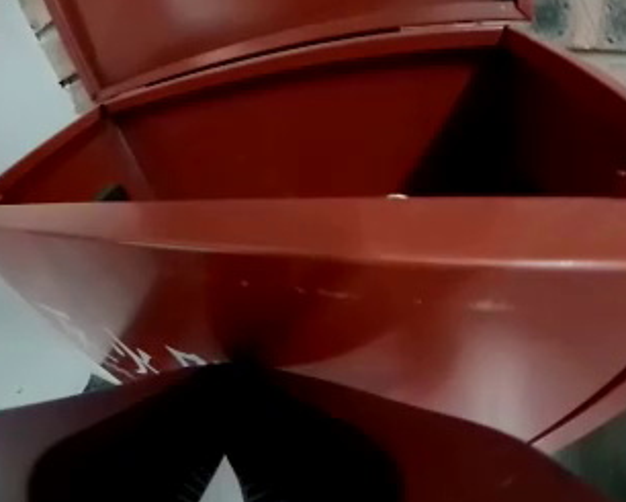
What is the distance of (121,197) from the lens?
10.51 inches

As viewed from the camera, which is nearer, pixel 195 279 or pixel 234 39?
pixel 195 279

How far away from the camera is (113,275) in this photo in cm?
9.1

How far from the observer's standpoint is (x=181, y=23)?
181 millimetres

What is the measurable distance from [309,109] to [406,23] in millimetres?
87

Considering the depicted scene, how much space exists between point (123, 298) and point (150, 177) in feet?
0.778

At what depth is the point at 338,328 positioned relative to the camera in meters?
0.082

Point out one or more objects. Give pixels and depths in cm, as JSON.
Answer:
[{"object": "fire extinguisher box", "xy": [397, 294], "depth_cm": 6.7}]

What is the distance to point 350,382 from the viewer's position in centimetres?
10.1

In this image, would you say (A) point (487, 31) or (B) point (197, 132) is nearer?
(A) point (487, 31)

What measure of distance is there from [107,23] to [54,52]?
0.345ft

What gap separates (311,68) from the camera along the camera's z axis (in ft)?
0.612

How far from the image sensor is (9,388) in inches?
13.02

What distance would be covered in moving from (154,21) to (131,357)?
9.64 inches

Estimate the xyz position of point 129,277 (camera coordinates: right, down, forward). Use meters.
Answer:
(-0.059, 0.010, 0.090)

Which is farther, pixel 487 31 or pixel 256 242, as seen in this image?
pixel 487 31

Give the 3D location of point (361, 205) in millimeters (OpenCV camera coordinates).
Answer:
(11, -10, 71)

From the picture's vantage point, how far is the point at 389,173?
0.241 metres
